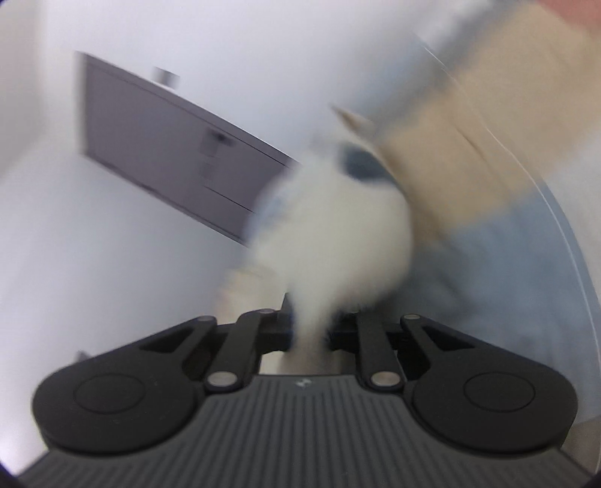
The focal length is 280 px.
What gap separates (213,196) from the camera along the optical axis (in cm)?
171.1

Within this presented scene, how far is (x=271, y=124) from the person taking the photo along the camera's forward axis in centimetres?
128.2

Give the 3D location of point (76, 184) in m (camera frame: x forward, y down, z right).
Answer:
(1.486, -0.348, -1.632)

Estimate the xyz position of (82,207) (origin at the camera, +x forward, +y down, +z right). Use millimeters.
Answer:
(1463, -176, -1523)

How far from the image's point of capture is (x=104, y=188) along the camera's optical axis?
1594 mm

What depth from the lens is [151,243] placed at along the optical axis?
64.93 inches

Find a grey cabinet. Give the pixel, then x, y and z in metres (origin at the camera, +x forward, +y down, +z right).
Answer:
(169, 149), at (1.466, -0.495, -0.802)

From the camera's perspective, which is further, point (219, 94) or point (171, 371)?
point (219, 94)

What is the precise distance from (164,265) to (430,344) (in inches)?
72.46

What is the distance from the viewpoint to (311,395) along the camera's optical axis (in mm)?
53

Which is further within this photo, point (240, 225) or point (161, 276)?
point (240, 225)

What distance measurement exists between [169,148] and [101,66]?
0.693 meters

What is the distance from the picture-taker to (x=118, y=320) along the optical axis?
1350 millimetres

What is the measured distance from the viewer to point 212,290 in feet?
5.716

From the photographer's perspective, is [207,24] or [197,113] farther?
[197,113]

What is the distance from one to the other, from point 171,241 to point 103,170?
0.787 metres

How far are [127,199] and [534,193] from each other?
207.5 cm

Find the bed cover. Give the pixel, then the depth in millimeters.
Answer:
(488, 158), 203 millimeters

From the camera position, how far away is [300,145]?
135.2 cm
